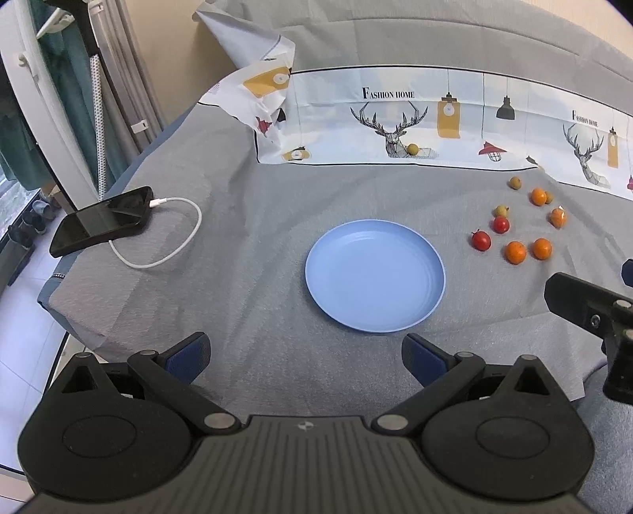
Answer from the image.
between the empty blue plate seen at (375,276) and the white deer-print cloth seen at (435,126) which is further from camera
a) the white deer-print cloth b) the empty blue plate
a

Give an estimate of the distance between the empty blue plate seen at (375,276) and the black phone seen at (103,225).
a) 80.2 cm b) 7.7 cm c) 16.9 cm d) 36.8 cm
d

How far back is the spot at pixel (384,58) relative to the spot at pixel (150,250), as seen by the camera?
a) 54.7 cm b) 16.7 cm c) 24.8 cm d) 36.8 cm
c

Please give distance of the spot at pixel (384,58) from the white deer-print cloth seen at (435,126).
a) 21.2 cm b) 45.1 cm
a

Give me the depth of the black phone seen at (103,225).
a) 55.2 cm b) 199.8 cm c) 105.0 cm d) 29.0 cm
d

How far away from the viewer does the spot at pixel (168,175) sit?
a) 76.2 cm b) 8.5 cm c) 36.6 cm d) 17.6 cm
c

At what distance from the camera does the spot at pixel (516,69) appear?
a) 18.8 cm b) 29.6 cm c) 46.7 cm
c

Depth to the spot at pixel (223,369), please.
a) 34.4 cm b) 10.7 cm c) 5.9 cm d) 19.2 cm
a

